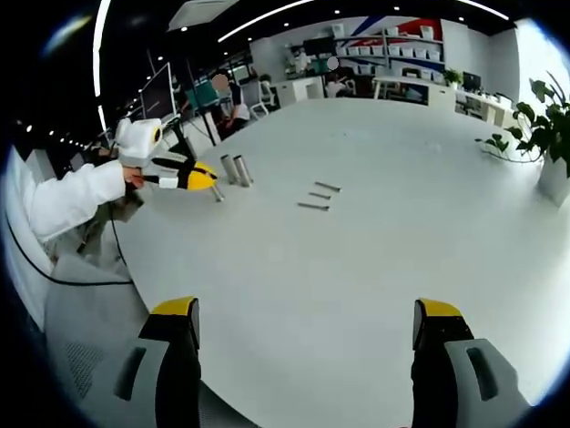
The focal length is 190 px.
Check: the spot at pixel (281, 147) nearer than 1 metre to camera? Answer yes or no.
yes
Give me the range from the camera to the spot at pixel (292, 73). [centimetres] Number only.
385.9
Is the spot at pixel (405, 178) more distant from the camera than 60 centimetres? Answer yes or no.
no
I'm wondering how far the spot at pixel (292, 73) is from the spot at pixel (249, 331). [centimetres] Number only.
514.5
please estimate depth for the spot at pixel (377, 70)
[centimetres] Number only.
332.9
